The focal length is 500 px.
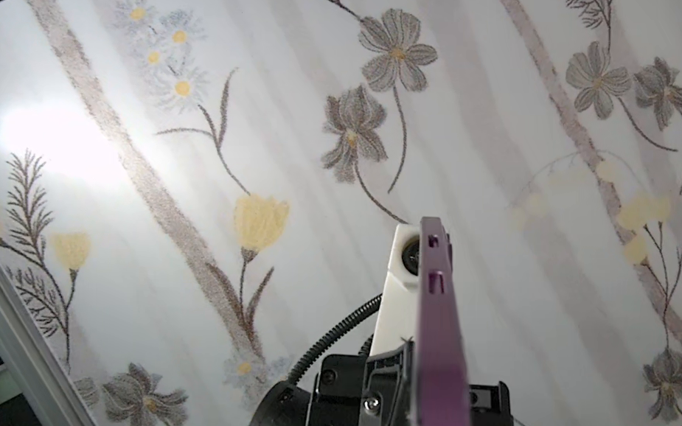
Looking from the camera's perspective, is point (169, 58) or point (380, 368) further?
point (169, 58)

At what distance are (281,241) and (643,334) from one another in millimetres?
545

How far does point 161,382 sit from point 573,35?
28.63 inches

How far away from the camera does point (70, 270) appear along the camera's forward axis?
71.7 centimetres

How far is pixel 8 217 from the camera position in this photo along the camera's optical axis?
0.720m

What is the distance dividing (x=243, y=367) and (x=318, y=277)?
5.92 inches

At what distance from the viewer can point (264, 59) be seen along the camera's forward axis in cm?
70.9

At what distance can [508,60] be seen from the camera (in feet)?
2.273

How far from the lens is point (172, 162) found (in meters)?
0.713

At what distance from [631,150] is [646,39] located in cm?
15.5

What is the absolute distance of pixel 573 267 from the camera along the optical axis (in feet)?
2.252

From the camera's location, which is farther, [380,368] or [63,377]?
[63,377]

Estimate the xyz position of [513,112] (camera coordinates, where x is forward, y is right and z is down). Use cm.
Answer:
(69.3, 25.2, -13.5)

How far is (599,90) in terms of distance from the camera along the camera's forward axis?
2.248 feet

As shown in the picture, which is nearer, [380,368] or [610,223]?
[380,368]

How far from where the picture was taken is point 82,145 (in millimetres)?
718

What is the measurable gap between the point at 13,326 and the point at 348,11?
1.841ft

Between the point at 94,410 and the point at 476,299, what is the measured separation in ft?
1.719

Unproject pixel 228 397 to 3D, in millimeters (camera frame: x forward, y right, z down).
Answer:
(706, -143, 234)

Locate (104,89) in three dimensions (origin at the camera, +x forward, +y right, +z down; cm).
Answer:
(71.7, -29.1, -14.6)

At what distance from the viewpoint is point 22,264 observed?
719 millimetres
